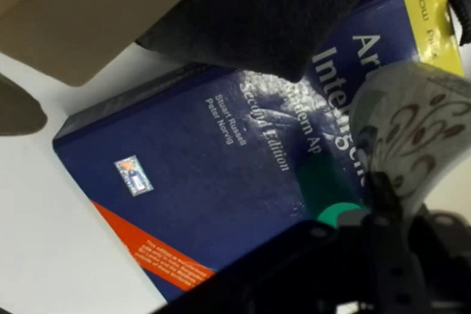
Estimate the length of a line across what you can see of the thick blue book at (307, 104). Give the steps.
True size ≈ 23.7 cm
Edges: (104, 217), (450, 25)
Apparent size = sqrt((450 - 104)^2 + (217 - 25)^2) = 396 px
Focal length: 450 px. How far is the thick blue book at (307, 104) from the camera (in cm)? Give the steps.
Distance = focal length * true size / apparent size = 450 * 23.7 / 396 = 26.9 cm
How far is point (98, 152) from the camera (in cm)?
25.9
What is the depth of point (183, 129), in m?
0.26
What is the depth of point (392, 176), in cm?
15.9
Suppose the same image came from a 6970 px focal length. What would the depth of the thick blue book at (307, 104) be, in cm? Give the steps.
Distance = focal length * true size / apparent size = 6970 * 23.7 / 396 = 417.1 cm
